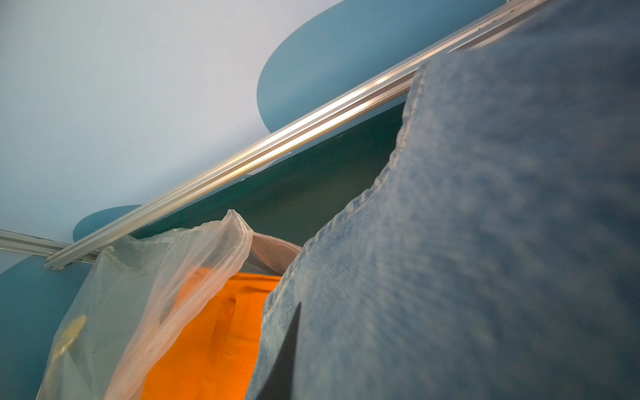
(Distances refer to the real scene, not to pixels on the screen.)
Point (314, 25) lies at a distance from point (126, 237) of about 64.6 cm.
Looking through the camera, point (214, 81) is about 34.7 cm away.
The camera sees point (116, 145) at a depth of 41.3 cm.
From where the picture was taken, point (73, 254) is about 62.4 cm away.
The depth of point (391, 41) is 33.0 cm.
